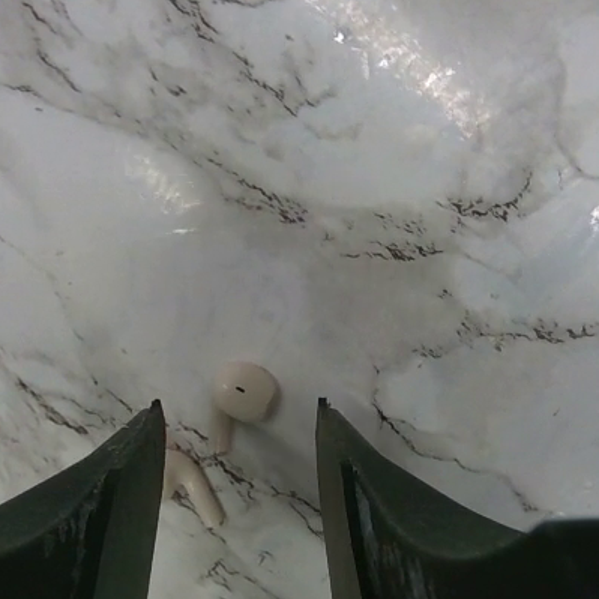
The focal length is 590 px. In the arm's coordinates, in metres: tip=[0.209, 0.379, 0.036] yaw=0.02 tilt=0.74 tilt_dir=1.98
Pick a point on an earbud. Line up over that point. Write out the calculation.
Earbud: at (245, 388)
Where the gripper would land: (266, 402)
Gap right in the picture ≈ -0.006 m
Gap up in the picture ≈ 0.004 m
Picture right, in the arm's axes = (cos(yaw), sin(yaw)) = (cos(0.02), sin(0.02)) = (1.000, 0.020)
Picture up, in the arm's axes = (-sin(yaw), cos(yaw)) = (-0.020, 1.000)
Move = gap right * picture right + gap up * picture up = -0.006 * (1.000, 0.020) + 0.004 * (-0.020, 1.000) = (-0.006, 0.004) m
Target = tip + move = (0.209, 0.379) + (-0.006, 0.004) = (0.203, 0.383) m
Distance to move = sqrt((-0.006)^2 + 0.004^2) = 0.007 m
Lined up already (within 0.02 m)? 0.007 < 0.02, so yes
